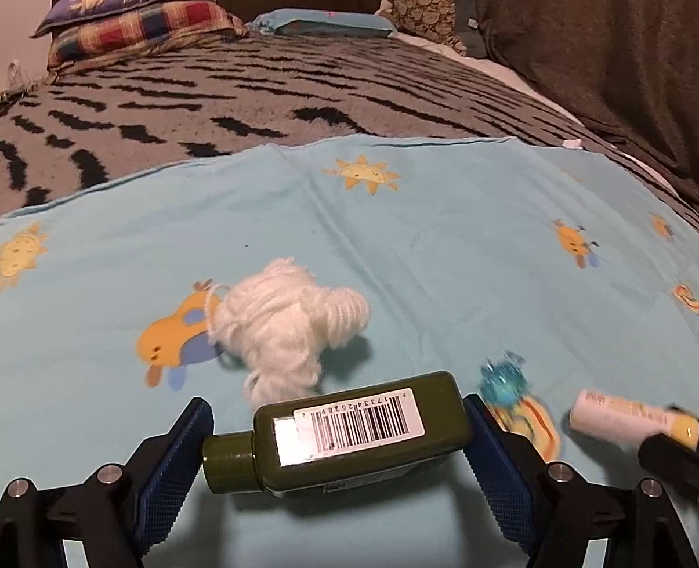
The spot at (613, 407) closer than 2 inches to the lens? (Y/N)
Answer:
N
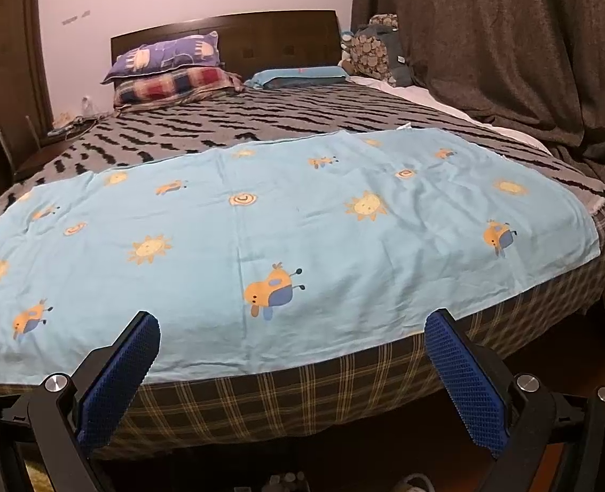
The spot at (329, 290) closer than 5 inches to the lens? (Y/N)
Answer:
N
